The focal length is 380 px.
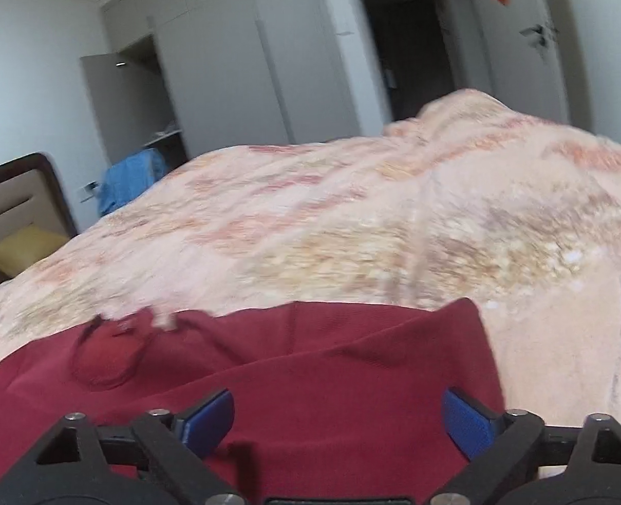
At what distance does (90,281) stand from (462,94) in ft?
3.775

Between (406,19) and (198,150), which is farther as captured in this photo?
(406,19)

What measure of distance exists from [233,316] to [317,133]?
2.533 m

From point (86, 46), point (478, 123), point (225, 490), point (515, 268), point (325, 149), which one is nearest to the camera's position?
point (225, 490)

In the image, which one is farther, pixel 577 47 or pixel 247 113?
pixel 247 113

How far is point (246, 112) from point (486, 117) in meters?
2.206

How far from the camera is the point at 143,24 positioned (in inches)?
98.95

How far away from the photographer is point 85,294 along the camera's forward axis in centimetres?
50.7

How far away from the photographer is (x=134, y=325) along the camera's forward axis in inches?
12.16

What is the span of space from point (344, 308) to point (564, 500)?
0.199 metres

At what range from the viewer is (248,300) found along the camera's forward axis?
0.310 m

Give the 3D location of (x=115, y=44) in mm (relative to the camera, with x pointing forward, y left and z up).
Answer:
(2617, 1667, 1804)

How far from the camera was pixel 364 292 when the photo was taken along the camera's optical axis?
267 millimetres

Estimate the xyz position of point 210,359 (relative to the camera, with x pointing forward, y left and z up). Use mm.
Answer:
(220, 61, -63)

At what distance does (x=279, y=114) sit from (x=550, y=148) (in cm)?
240.6

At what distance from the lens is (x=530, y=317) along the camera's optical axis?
17.9 cm

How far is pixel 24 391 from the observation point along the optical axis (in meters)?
0.269

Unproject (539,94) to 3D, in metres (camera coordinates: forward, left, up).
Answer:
(1.725, -1.226, 0.914)

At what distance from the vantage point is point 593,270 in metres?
0.189

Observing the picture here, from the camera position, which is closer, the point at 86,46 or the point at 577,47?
the point at 577,47

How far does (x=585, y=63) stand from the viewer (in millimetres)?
1593

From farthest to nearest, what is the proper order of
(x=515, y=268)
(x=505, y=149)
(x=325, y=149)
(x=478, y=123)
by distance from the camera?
(x=325, y=149) > (x=478, y=123) > (x=505, y=149) > (x=515, y=268)

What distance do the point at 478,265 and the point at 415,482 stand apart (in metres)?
0.171
